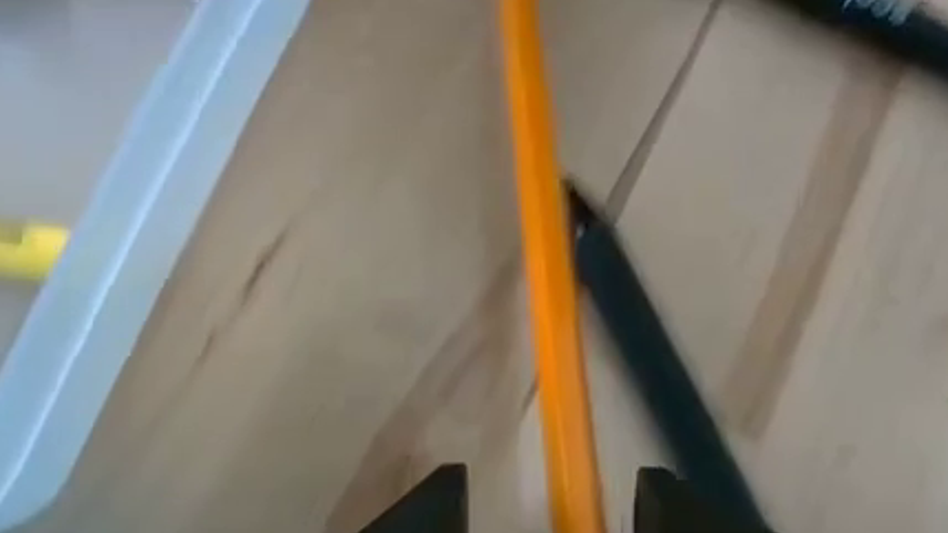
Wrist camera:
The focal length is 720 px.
How distant is the dark pen at pixel (659, 388) from the gripper fingertips? No need to be exact.
=> 4 centimetres.
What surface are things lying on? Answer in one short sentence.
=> They are lying on a light wooden surface.
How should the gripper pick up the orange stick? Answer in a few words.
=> Grip gently across its narrow width
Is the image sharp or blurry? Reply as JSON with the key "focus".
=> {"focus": "blurry"}
